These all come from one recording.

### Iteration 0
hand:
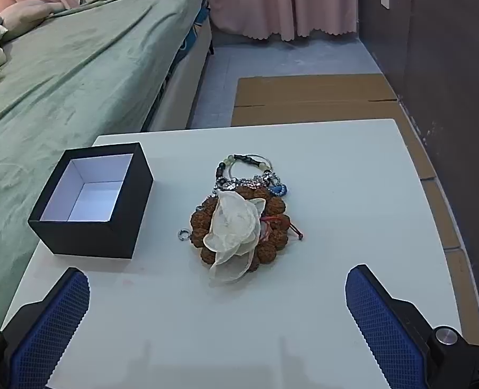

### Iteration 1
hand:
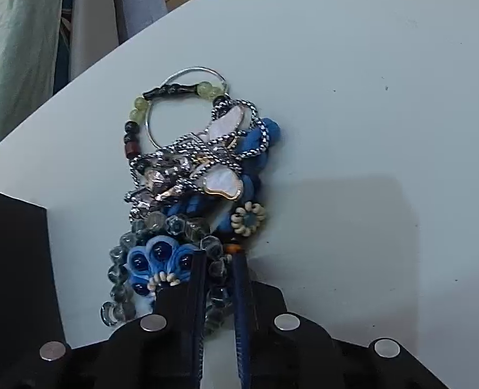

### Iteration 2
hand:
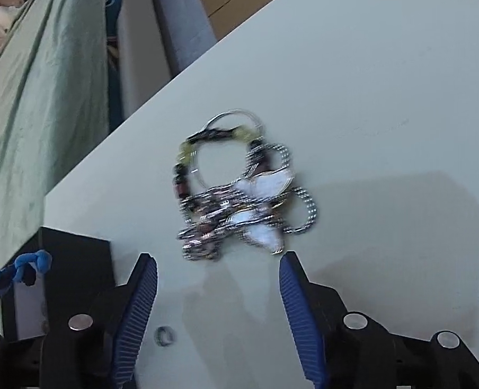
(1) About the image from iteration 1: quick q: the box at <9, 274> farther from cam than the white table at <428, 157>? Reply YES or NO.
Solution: YES
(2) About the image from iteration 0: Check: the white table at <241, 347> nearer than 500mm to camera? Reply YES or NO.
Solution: YES

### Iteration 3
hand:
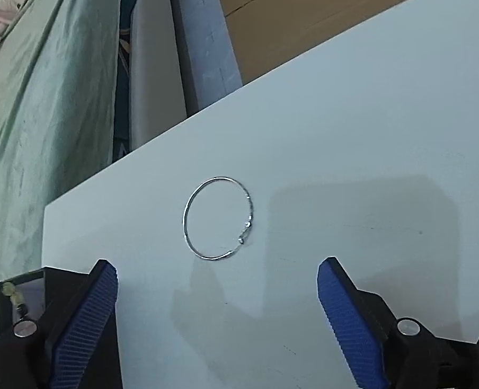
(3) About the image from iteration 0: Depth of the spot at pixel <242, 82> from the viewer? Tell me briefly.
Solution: 1443mm, roughly.
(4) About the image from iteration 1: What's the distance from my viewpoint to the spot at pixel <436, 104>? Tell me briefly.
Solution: 116mm.
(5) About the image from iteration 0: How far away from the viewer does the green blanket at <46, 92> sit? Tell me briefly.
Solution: Around 638mm.
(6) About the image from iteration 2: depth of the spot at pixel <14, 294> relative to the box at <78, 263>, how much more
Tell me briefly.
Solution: About 30mm.
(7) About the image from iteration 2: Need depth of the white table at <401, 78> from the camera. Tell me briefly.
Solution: Close to 135mm.
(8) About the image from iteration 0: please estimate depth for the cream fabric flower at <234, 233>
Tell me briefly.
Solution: Roughly 272mm.
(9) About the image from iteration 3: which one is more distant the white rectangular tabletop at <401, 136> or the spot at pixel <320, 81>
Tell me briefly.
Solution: The spot at pixel <320, 81>, I'd say.
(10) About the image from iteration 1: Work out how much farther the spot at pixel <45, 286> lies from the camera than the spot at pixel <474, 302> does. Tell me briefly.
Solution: Approximately 74mm.
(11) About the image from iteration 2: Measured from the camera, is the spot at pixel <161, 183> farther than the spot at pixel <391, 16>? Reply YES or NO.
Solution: YES
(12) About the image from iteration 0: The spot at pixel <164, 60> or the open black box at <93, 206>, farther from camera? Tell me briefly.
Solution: The spot at pixel <164, 60>.
